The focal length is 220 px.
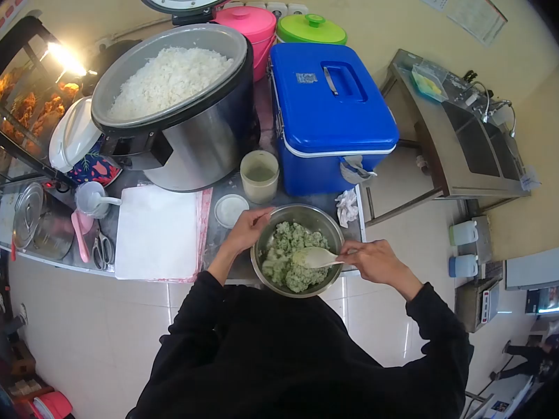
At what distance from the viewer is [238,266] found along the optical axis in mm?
539

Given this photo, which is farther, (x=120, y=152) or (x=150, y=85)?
(x=150, y=85)

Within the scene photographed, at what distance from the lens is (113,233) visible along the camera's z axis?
50.0cm

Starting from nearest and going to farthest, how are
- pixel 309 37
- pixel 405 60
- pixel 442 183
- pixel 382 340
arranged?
1. pixel 309 37
2. pixel 442 183
3. pixel 405 60
4. pixel 382 340

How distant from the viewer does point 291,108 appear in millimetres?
352

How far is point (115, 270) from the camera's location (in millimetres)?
456

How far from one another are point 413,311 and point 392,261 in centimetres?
11.3

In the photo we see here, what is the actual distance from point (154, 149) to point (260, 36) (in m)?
0.481

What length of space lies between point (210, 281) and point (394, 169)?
1.656 m

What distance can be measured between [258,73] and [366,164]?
1.373 feet

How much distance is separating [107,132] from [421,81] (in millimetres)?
1264

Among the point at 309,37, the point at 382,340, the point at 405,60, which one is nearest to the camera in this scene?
the point at 309,37

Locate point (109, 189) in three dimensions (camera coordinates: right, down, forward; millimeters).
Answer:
(-532, -61, 523)

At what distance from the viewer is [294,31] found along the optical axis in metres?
0.461

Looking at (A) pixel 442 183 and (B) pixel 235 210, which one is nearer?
(B) pixel 235 210

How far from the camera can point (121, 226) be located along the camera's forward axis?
1.646 ft

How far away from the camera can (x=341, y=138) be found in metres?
0.350

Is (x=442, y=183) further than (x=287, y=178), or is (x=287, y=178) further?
(x=442, y=183)

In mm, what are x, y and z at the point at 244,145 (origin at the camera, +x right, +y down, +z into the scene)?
(-87, -159, 515)

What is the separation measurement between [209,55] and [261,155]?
294mm

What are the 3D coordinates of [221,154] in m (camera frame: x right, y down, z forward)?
(-0.140, -0.135, 0.499)

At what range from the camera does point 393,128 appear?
349 millimetres

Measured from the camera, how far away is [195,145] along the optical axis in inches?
17.87
